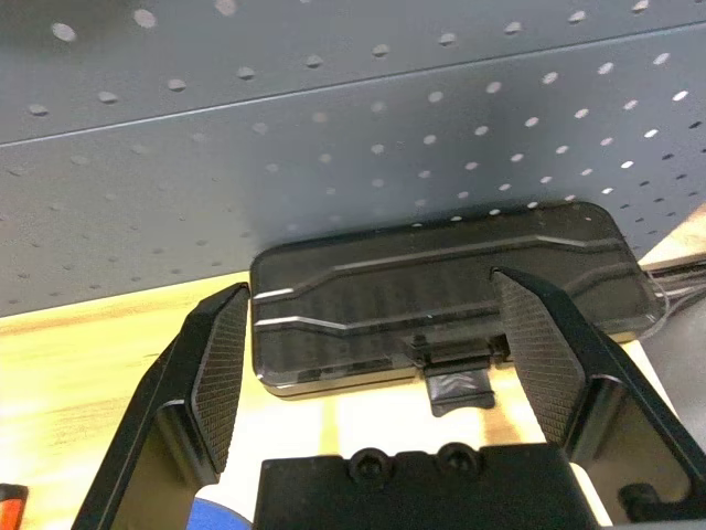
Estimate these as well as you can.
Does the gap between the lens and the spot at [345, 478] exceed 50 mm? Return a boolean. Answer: True
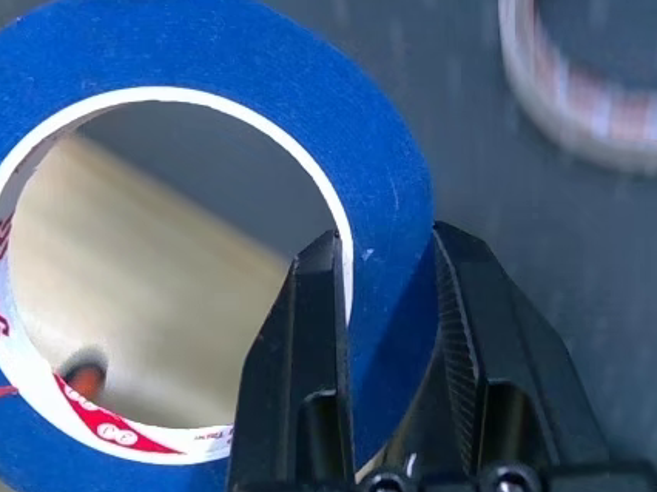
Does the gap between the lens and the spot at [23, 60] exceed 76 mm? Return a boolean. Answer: True
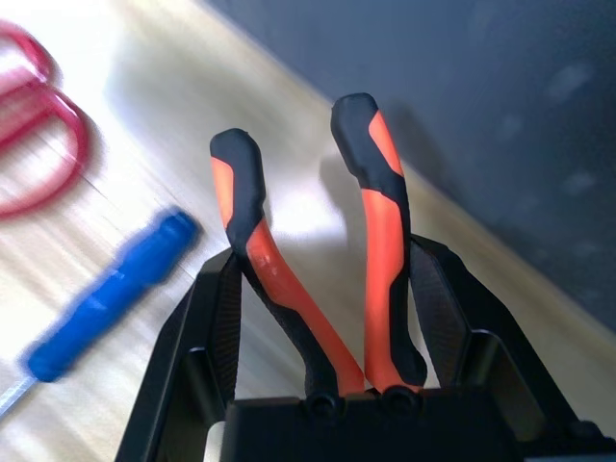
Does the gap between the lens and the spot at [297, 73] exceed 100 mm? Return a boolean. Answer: True
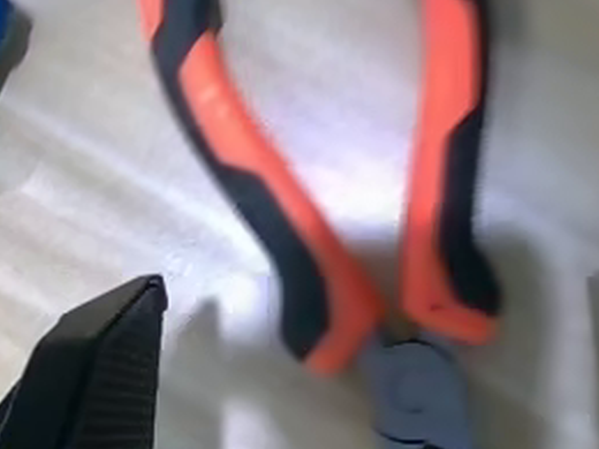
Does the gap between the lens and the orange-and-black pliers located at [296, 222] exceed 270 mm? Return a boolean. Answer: False
